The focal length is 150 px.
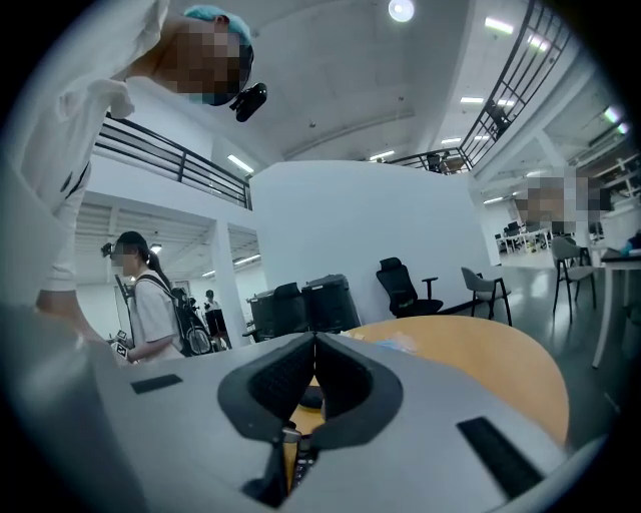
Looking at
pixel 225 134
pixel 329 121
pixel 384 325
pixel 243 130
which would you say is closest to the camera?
pixel 384 325

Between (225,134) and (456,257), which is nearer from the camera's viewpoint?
(456,257)

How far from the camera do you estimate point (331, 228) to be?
94.75 inches

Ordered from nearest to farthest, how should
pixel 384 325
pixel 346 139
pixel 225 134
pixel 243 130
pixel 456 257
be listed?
1. pixel 384 325
2. pixel 456 257
3. pixel 225 134
4. pixel 243 130
5. pixel 346 139

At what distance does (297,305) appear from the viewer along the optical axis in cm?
174.6

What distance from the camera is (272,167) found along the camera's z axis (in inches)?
110.20

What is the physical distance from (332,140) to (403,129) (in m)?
2.819

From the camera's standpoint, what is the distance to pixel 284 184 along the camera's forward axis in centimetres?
269.0

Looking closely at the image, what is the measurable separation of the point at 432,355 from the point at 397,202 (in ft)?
7.387

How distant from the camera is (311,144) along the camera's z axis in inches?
187.73

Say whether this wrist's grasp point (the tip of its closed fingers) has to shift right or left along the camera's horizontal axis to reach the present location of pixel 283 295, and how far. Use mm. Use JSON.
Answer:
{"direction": "left", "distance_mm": 378}

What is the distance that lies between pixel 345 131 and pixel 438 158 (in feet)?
10.473

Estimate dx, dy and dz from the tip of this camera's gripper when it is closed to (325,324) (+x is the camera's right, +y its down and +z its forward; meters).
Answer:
(0.108, 0.705, 1.568)

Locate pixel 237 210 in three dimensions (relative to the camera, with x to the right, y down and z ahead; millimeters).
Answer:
(-1456, -896, 2552)

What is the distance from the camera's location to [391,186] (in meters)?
2.132

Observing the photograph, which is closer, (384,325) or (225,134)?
(384,325)

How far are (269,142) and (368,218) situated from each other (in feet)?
15.501

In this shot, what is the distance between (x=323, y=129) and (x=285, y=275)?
509.3 centimetres

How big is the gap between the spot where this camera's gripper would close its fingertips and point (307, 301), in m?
1.690

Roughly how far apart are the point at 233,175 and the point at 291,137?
3.045m

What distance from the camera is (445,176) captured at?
1.877 metres

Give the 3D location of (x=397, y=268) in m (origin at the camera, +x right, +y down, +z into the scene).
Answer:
(1.167, 0.130, 2.024)

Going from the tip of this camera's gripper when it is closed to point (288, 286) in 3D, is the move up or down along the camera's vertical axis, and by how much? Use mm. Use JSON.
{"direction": "down", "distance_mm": 269}

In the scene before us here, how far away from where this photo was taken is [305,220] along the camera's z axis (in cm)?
254.3

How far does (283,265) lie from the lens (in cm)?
267.3

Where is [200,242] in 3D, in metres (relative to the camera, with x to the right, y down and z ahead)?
(-2.586, -0.362, 2.895)

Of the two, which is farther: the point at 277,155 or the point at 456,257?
the point at 277,155
